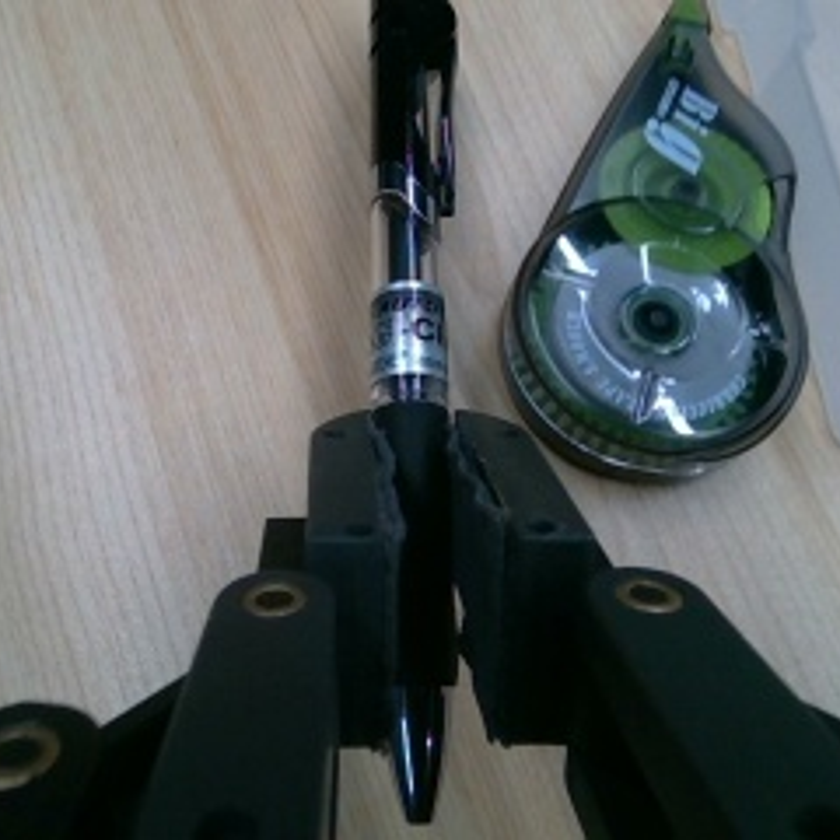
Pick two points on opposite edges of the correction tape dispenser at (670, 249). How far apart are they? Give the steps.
True size ≈ 4.5 cm
Edge pixels: (565, 192), (802, 320)
Size in pixels = √((802 - 565)² + (320 - 192)²) = 269 px
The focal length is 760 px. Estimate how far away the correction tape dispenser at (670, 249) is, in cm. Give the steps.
Depth = focal length · true size / size in pixels = 760 · 4.5 / 269 = 12.7 cm
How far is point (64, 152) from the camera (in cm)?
15.0
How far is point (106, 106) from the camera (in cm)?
15.3
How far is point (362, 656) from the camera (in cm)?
7.3
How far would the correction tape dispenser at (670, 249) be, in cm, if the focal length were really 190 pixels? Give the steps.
Depth = focal length · true size / size in pixels = 190 · 4.5 / 269 = 3.2 cm
